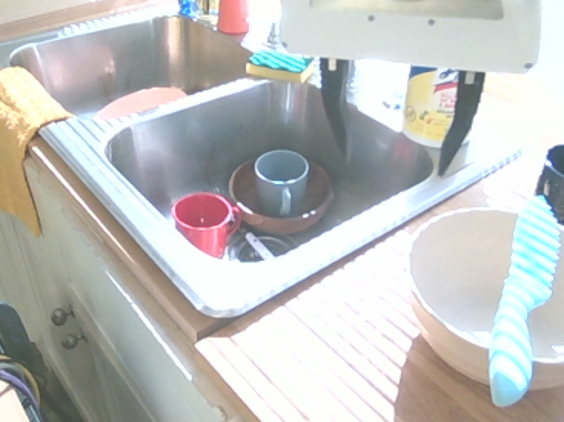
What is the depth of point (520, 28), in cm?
41.8
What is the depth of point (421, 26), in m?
0.445
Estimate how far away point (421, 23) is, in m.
0.444
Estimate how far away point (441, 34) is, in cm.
44.2
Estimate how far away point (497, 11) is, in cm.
42.1
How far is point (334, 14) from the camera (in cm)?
46.8
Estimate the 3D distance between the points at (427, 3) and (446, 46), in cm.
3.4
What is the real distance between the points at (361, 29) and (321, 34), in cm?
3.3
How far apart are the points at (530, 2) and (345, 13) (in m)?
0.131
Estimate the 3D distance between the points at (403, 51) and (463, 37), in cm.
4.5
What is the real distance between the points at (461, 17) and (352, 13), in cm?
8.0
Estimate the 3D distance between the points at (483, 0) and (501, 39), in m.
0.030
